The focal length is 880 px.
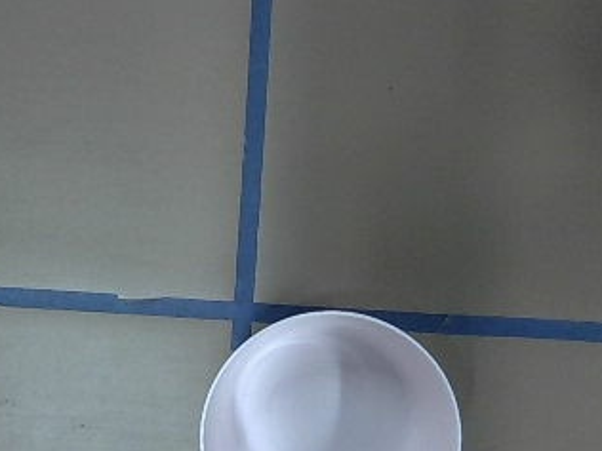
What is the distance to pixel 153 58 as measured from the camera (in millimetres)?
438

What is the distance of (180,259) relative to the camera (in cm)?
44.2

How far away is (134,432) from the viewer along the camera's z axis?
0.444 m

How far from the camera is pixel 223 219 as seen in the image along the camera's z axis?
442mm

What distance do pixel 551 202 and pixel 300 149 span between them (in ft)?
0.413

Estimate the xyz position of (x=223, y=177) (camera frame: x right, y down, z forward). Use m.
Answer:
(-0.039, -0.024, 0.441)

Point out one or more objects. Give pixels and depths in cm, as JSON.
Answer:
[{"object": "pink bowl", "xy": [328, 436], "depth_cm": 44.6}]

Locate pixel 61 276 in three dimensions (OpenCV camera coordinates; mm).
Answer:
(-121, 26, 439)

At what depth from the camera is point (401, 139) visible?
0.444m

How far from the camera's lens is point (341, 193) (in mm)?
444

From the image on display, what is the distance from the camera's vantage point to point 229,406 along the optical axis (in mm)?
434

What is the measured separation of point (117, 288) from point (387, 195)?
0.143 metres

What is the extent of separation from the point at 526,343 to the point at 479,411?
0.042 m

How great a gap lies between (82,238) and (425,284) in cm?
17.4

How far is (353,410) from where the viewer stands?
445 millimetres
